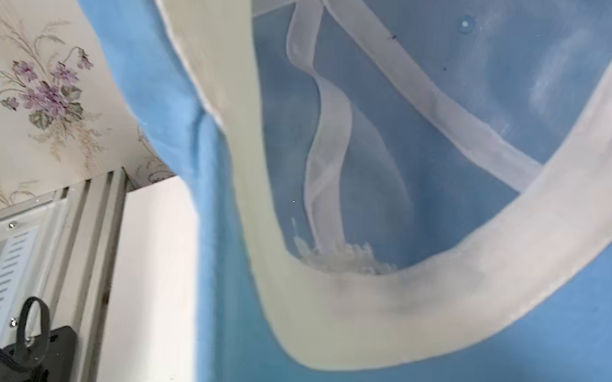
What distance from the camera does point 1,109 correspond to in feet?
1.573

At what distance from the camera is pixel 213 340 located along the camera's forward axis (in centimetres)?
6.9

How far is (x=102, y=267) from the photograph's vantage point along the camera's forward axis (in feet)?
1.445

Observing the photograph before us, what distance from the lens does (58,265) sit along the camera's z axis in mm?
457

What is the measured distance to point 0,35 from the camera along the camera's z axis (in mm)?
437

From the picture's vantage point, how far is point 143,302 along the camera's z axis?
39.7 centimetres

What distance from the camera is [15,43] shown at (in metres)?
0.445

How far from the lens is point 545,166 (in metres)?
0.212

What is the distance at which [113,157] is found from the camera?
1.787 ft
